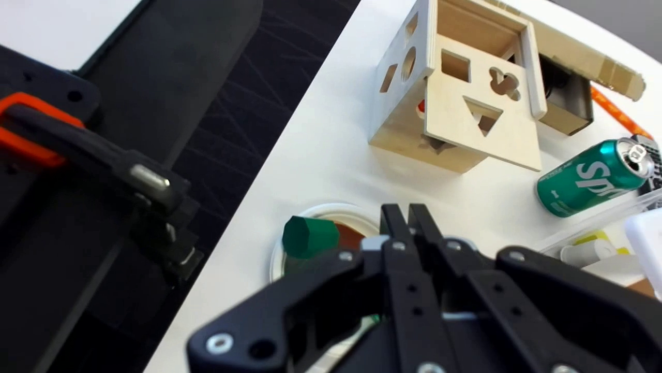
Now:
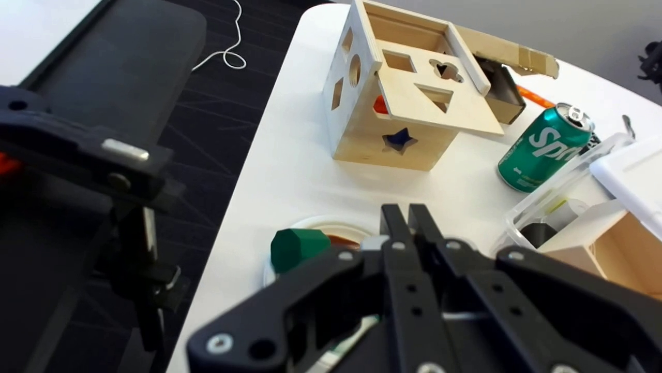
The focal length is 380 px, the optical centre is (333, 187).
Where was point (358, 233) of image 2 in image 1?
[370, 228]
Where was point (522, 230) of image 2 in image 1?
hidden
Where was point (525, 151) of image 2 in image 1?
[570, 177]
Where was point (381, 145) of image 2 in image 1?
[419, 141]
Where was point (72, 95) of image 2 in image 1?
[124, 82]
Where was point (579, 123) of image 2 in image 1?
[636, 165]
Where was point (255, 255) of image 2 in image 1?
[272, 228]
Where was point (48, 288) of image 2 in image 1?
[79, 270]
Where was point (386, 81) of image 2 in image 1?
[433, 89]
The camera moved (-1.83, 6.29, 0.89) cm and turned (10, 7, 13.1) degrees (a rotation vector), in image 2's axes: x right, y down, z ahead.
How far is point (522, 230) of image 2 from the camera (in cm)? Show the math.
In image 1: hidden, so can't triangulate
Estimated depth ≈ 43.2 cm
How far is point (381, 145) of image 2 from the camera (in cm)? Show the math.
In image 1: (419, 141)
Lens distortion: small
Without the rotation = (419, 141) rotated by (-10, -7, -13.1) degrees = (366, 195)
Disparity in y = 195 − 145 = 50 px
Pixels from centre = 195 − 187 = 8 px
Depth = (focal length × move down − pixels from centre × move ahead) / disparity = (380 × 6.29 − 8 × 0.89) / 50 = (2390.2 − 7.12) / 50 = 2383.08 / 50 = 47.7 cm
